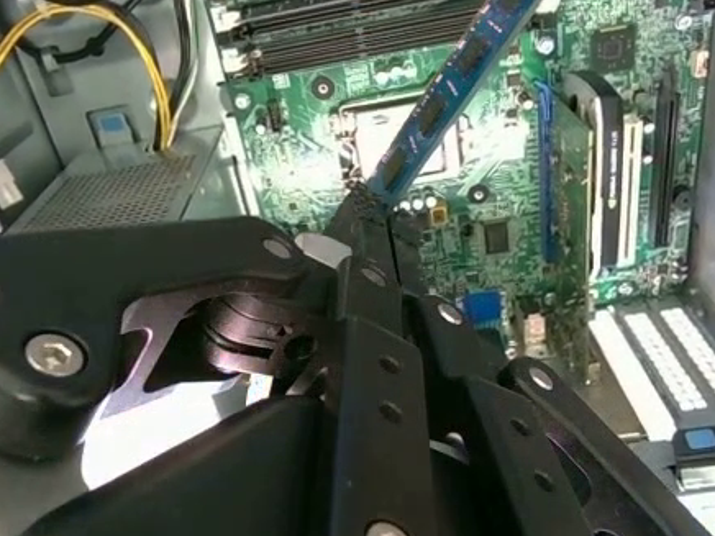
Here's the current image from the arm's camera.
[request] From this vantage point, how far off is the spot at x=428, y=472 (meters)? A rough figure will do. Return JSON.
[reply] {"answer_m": 0.08}
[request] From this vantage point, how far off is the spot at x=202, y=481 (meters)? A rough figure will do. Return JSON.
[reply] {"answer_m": 0.07}
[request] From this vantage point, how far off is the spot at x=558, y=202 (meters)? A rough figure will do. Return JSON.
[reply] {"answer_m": 0.34}
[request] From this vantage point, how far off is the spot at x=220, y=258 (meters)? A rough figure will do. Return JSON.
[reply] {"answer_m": 0.10}
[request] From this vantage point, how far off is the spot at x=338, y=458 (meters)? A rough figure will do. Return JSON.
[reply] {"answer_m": 0.07}
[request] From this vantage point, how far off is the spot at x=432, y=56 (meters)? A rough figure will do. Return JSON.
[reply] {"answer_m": 0.33}
